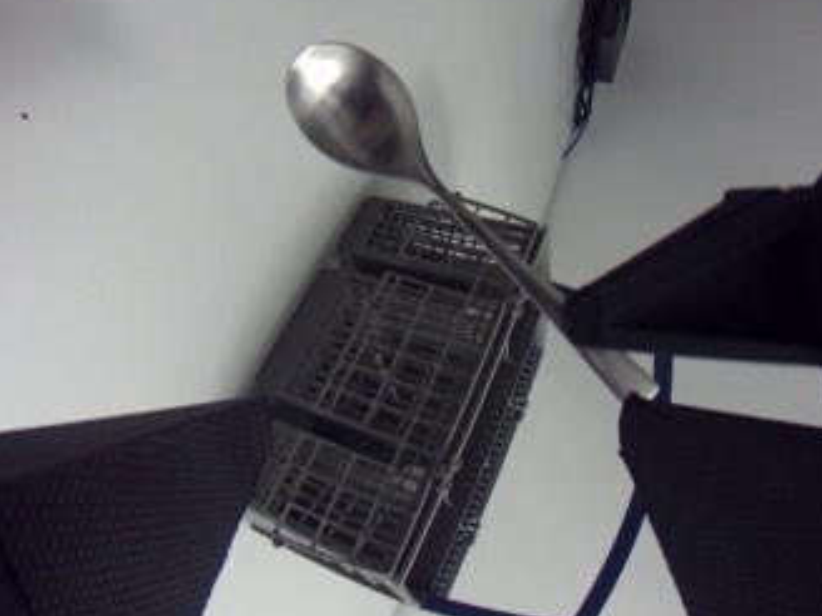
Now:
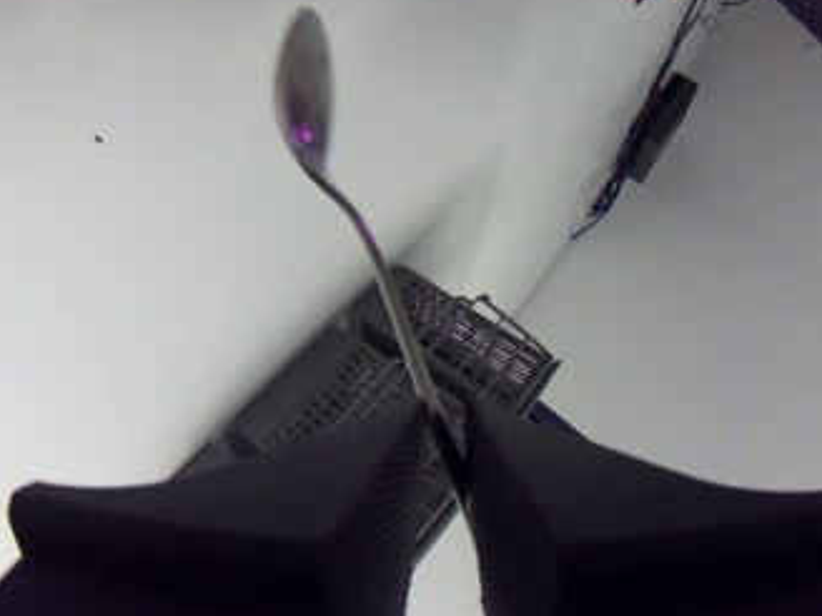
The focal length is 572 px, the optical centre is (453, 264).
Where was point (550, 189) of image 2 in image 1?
[512, 105]
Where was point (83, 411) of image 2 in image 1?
[94, 388]
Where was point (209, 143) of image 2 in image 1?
[129, 103]
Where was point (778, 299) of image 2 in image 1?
[781, 147]
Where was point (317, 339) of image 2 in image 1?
[312, 285]
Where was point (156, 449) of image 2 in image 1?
hidden
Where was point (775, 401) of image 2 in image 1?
hidden
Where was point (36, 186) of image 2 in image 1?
out of view
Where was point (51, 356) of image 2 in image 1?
[44, 331]
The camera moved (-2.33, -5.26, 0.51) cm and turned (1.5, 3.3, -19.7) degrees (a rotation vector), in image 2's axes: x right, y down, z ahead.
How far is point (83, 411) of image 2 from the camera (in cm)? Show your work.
Match in image 1: (94, 388)
Lens distortion: too large to triangulate
Depth by eye ≈ 17.1 cm
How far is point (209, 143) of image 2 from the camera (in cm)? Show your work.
Match in image 1: (129, 103)
Lens distortion: too large to triangulate
Depth by eye ≈ 16.6 cm
